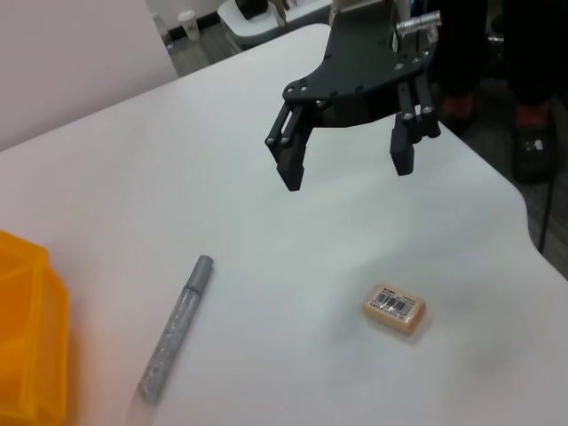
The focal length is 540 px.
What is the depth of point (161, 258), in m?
0.440
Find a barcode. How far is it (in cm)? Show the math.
Location: (389, 303)
Endpoints: (377, 298), (409, 311)
Span in the image = √((409 − 377)² + (311 − 298)²) = 35 px
Real span ≈ 2.1 cm
Depth = focal length × real span / span in the image = 540 × 2.1 / 35 = 32.4 cm
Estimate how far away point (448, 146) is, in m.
0.443
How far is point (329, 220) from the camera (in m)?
0.419
